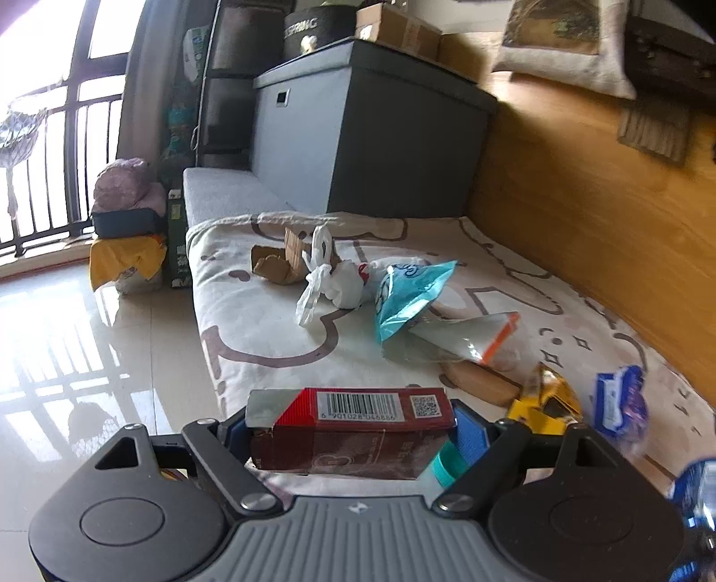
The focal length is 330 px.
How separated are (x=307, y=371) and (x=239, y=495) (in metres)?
0.212

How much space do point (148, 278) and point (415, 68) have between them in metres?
1.215

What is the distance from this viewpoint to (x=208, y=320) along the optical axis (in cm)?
31.2

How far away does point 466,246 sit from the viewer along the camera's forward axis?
641mm

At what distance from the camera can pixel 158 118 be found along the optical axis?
1155 millimetres

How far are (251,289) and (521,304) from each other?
387 mm

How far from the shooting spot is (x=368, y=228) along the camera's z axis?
0.588 m

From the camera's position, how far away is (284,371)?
26.9 cm

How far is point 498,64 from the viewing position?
493mm

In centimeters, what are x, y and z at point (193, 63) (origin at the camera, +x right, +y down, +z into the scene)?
(-75.7, -120.9, 103.3)

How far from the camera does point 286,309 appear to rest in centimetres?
34.3

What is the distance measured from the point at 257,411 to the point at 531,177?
68.2 cm

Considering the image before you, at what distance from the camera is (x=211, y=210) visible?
609mm

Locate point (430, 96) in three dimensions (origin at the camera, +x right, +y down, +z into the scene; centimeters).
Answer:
(13.6, -42.9, 50.5)

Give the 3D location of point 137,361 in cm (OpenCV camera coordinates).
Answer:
(-73.9, 11.5, 94.0)

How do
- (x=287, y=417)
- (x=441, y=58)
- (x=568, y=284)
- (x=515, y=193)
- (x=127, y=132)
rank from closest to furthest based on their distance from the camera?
(x=287, y=417) < (x=568, y=284) < (x=515, y=193) < (x=441, y=58) < (x=127, y=132)

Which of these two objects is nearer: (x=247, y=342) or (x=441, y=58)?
(x=247, y=342)

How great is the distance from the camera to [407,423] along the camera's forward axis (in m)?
0.118

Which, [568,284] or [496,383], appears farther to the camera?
[568,284]

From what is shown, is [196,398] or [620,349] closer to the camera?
[620,349]

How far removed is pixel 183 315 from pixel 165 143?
868 millimetres

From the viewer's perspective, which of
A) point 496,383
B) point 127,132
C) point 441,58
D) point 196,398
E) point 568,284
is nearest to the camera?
point 496,383

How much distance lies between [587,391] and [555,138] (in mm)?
493
